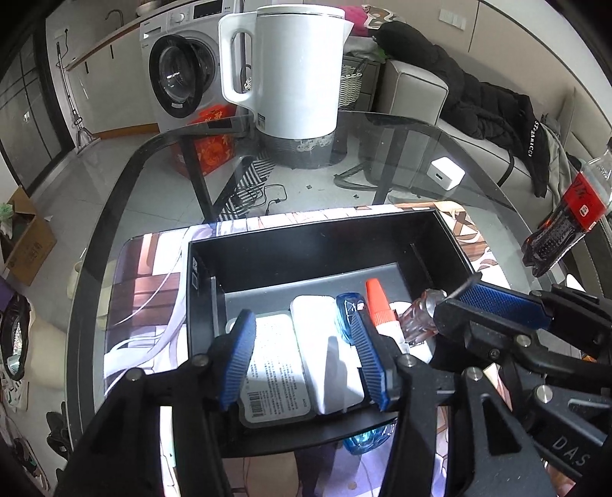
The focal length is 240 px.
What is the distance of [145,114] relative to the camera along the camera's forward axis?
1130mm

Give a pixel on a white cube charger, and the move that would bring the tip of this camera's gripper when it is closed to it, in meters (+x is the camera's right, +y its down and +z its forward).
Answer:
[446, 174], offset (0.207, -0.152, 0.154)

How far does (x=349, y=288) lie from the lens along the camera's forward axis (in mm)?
194

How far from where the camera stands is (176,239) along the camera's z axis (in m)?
0.216

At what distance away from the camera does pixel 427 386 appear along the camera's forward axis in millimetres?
61

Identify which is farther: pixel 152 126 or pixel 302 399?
pixel 152 126

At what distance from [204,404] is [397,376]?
0.065 metres

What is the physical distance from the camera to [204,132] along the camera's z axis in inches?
14.16

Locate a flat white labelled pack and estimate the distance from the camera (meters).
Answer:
(275, 379), 0.134 meters

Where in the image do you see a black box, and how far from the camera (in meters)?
(306, 245), 0.156 meters

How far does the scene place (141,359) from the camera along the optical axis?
14.6 cm

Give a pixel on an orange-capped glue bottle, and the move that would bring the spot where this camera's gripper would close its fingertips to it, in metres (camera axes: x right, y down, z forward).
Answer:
(377,302), offset (0.050, -0.002, 0.023)

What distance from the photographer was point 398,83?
566mm

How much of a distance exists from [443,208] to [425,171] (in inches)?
3.36

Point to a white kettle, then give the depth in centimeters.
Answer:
[291,73], 25.6 centimeters

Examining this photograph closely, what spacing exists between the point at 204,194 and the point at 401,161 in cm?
29.2

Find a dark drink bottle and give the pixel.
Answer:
(562, 222)

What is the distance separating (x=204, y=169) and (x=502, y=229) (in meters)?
0.450

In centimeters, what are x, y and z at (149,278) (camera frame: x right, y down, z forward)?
(-14.8, 2.3, 18.9)

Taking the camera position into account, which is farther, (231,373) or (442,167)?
(442,167)

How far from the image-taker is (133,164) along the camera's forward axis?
31.5 cm

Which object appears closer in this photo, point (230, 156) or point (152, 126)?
point (230, 156)

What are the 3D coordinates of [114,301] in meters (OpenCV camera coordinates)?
(-0.186, 0.046, 0.171)
